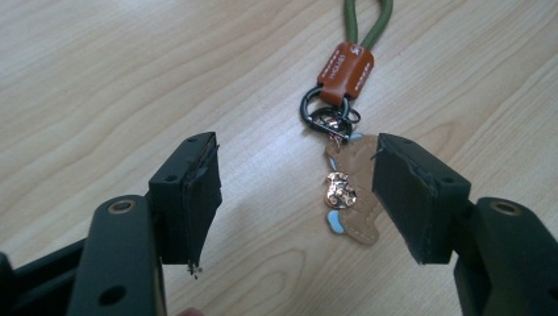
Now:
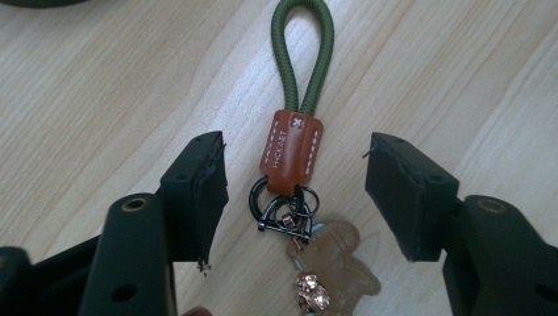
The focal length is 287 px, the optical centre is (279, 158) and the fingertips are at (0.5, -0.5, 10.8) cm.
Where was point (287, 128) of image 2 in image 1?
[347, 52]
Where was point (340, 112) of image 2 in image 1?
[388, 63]
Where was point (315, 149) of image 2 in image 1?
[365, 75]
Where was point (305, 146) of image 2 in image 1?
[359, 69]
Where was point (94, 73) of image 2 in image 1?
out of view
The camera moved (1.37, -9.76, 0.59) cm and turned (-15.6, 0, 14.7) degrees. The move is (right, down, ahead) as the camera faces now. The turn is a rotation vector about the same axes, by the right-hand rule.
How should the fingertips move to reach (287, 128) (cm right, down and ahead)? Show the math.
Same point in image 1: (347, 52)
Lens distortion: small
Without the rotation = (347, 52) rotated by (15.6, 0, -14.7) degrees = (313, -66)
Disparity in y = -66 − 128 = -194 px
Pixels from centre = -66 − 158 = -224 px
Depth = (focal length × move down − pixels from centre × move ahead) / disparity = (287 × (-9.76) − (-224) × 0.59) / (-194) = (-2801.12 − (-132.16)) / (-194) = -2668.96 / (-194) = 13.8 cm
Right of the camera = (x − centre x) × depth / focal length = (287 − 279) × 13.8 / 287 = 0.4 cm
Down from the camera = (y − centre y) × depth / focal length = (128 − 158) × 13.8 / 287 = -1.4 cm
Offset = (right, down, depth) − fingertips = (0.4, -1.4, 13.8) − (0.5, -0.5, 10.8) = (-0.1, -0.9, 3.0) cm
If I closed now, would that point be between the fingertips? no
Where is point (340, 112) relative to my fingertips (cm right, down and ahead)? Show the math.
Same point in image 1: (388, 63)
Lens distortion: small
Without the rotation = (388, 63) rotated by (15.6, 0, -14.7) degrees = (362, -65)
Disparity in y = -65 − 112 = -177 px
Pixels from centre = -65 − 158 = -223 px
Depth = (focal length × move down − pixels from centre × move ahead) / disparity = (287 × (-9.76) − (-223) × 0.59) / (-177) = (-2801.12 − (-131.57)) / (-177) = -2669.55 / (-177) = 15.1 cm
Right of the camera = (x − centre x) × depth / focal length = (340 − 279) × 15.1 / 287 = 3.2 cm
Down from the camera = (y − centre y) × depth / focal length = (112 − 158) × 15.1 / 287 = -2.4 cm
Offset = (right, down, depth) − fingertips = (3.2, -2.4, 15.1) − (0.5, -0.5, 10.8) = (2.7, -1.9, 4.3) cm
If I closed now, would that point be between the fingertips? no
